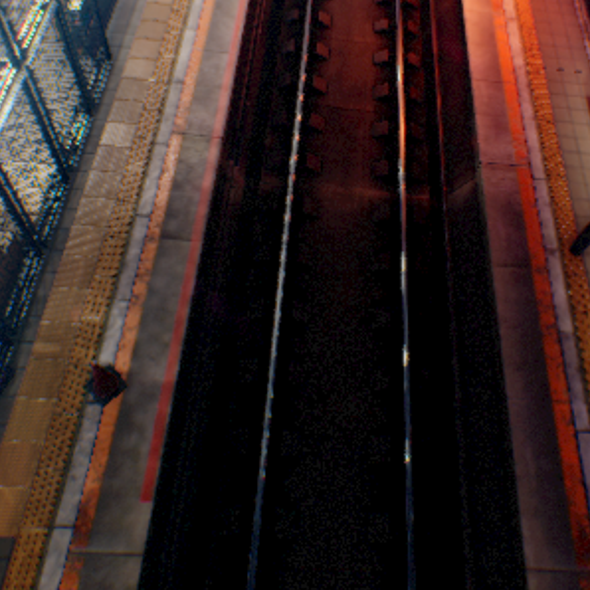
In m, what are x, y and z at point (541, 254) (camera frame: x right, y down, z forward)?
(3.97, -0.69, 9.93)

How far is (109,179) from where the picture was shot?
10119 mm

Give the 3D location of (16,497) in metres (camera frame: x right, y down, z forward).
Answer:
(-3.16, 2.20, 8.35)

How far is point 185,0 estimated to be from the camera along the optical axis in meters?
11.8

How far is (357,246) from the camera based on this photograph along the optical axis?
1124cm

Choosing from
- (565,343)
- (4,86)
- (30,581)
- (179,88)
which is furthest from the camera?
(179,88)

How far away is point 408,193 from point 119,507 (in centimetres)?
689

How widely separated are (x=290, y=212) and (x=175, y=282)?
8.33 feet

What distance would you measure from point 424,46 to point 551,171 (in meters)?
4.90

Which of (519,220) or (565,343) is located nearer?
(565,343)

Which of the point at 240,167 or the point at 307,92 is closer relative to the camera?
the point at 240,167

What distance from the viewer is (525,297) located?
961cm

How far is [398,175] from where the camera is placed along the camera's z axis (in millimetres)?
11685

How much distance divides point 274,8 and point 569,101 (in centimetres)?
699

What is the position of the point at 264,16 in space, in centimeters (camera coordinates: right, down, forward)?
(-69, -616, 1316)

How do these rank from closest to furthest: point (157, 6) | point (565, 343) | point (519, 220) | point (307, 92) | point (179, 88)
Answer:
point (565, 343) → point (519, 220) → point (179, 88) → point (157, 6) → point (307, 92)

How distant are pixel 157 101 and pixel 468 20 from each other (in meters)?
6.53

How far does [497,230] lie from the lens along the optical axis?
10.1m

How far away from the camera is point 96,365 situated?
8.13m

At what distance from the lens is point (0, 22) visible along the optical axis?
7.00 meters

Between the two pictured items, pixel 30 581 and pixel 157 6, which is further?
pixel 157 6

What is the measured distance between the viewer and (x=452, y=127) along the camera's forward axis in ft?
39.3

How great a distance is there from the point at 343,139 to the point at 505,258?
13.6 feet
